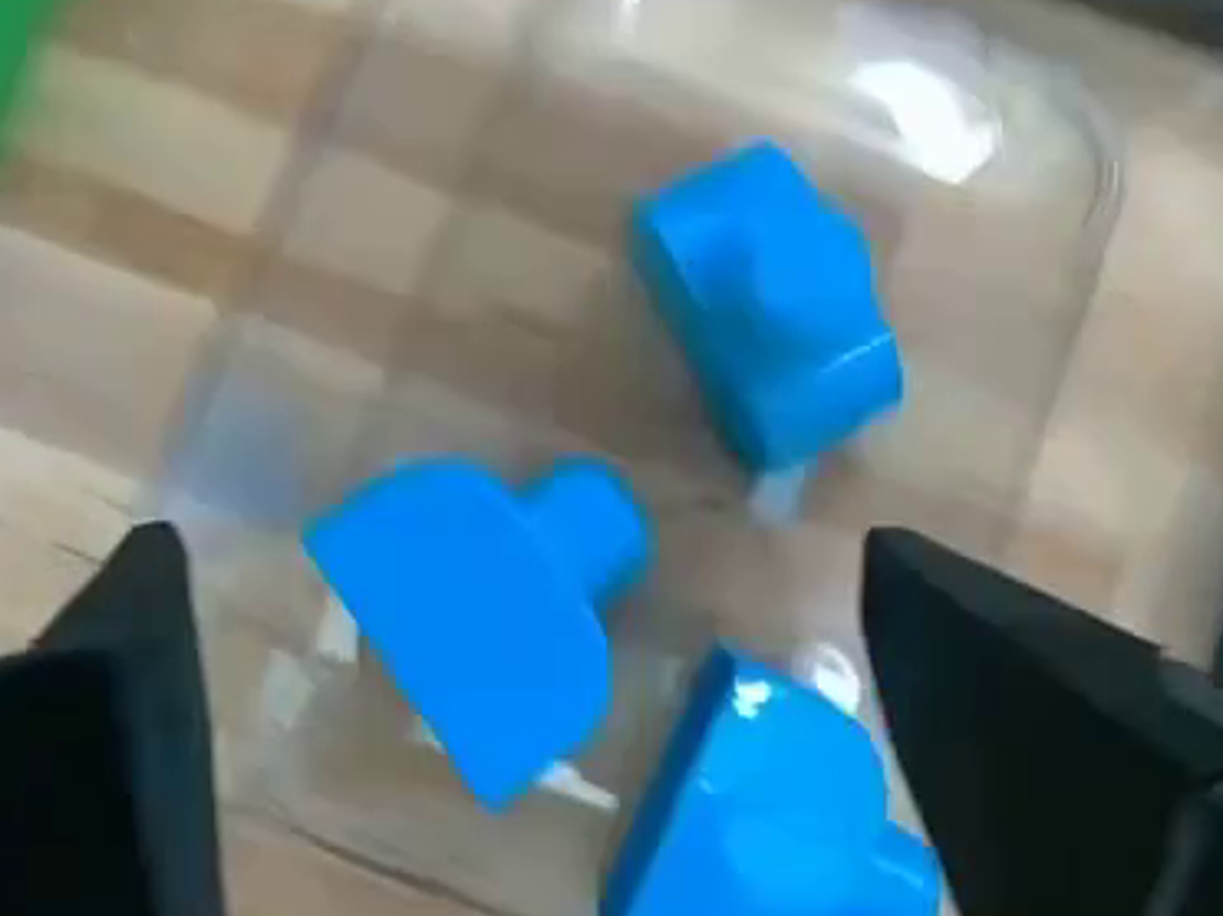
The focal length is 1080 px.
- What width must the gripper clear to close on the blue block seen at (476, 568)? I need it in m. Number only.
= 0.058
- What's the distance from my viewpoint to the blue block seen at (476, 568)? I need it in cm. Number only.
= 20.9
